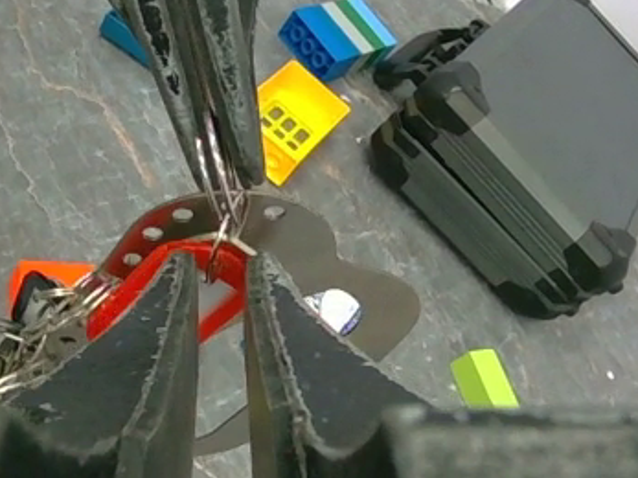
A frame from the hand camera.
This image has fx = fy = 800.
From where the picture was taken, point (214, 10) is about 13.3cm away.
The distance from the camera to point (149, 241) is 15.7cm.
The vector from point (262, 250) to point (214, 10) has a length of 4.9cm.
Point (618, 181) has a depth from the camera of 67.7cm.
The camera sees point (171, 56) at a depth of 13.6cm.
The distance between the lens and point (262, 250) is 15.8cm.
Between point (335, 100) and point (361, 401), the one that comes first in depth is point (361, 401).
